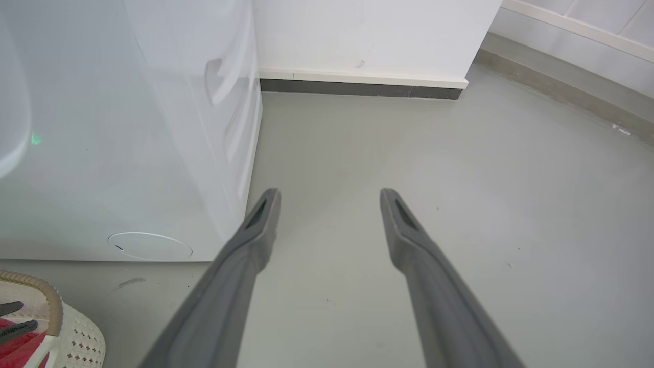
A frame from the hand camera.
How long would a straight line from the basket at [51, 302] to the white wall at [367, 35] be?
around 842 millimetres

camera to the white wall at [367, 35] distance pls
around 728 millimetres

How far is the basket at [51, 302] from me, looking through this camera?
around 262 millimetres

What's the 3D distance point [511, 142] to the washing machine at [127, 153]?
around 933 millimetres

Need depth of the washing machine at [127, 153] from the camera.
around 230 millimetres

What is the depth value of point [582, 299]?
around 464 millimetres

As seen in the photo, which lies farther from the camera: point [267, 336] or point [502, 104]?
point [502, 104]

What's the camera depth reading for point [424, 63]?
around 799 millimetres

